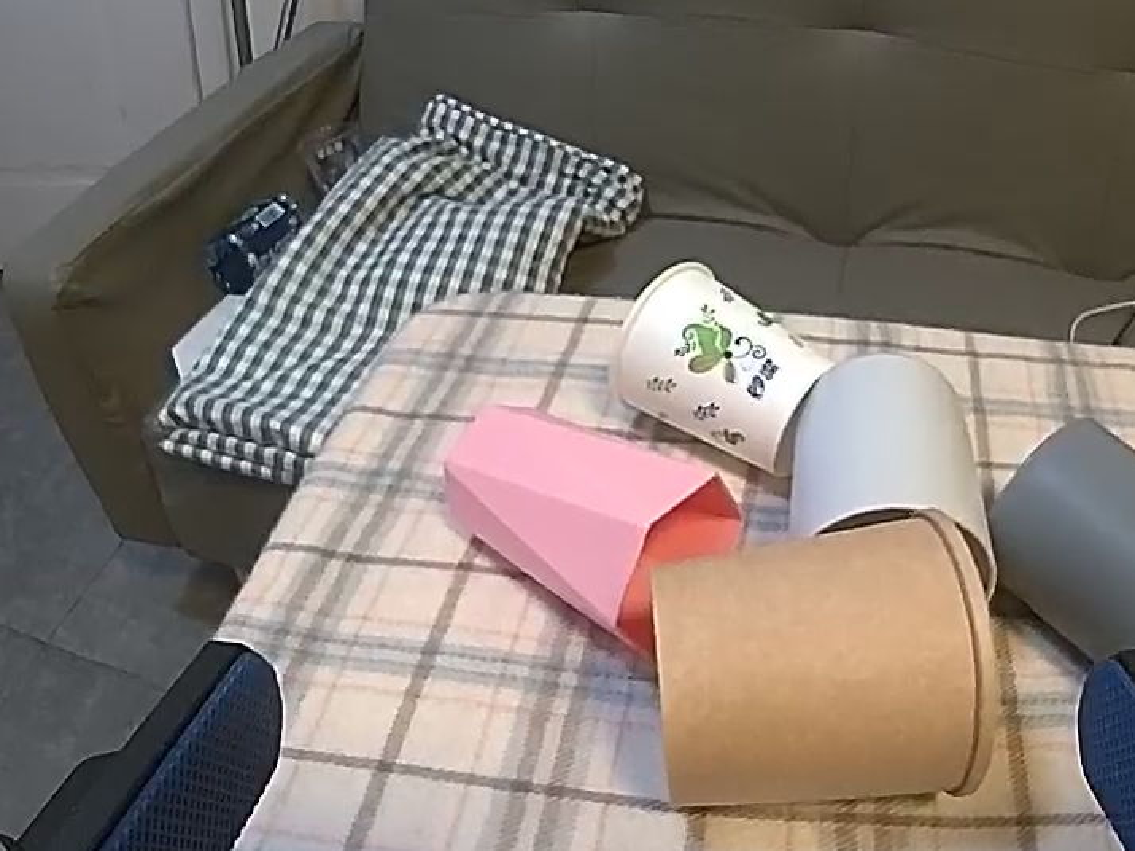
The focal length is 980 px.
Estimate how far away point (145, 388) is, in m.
0.81
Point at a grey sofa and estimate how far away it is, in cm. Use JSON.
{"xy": [873, 51], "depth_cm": 98.4}
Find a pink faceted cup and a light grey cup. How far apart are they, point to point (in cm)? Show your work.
Pink faceted cup: pixel (579, 505), depth ≈ 31.5 cm
Light grey cup: pixel (884, 446), depth ≈ 32.7 cm
Difference in the image plane ≈ 10.3 cm
Depth difference = 32.7 − 31.5 = 1.2 cm
Total distance = √(difference in the image plane² + depth difference²) = √(10.3² + 1.2²) = 10.4 cm
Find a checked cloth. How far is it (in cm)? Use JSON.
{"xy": [396, 258], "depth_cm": 86.9}
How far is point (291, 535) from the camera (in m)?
0.37
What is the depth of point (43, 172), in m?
1.43
